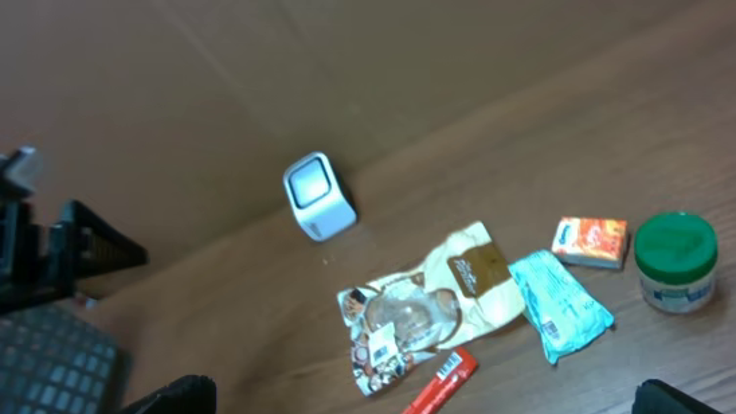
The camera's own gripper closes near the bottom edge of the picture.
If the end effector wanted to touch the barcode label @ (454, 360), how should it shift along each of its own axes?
3.0 cm to the right / 26.3 cm down / 32.6 cm forward
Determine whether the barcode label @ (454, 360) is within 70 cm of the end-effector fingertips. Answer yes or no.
yes
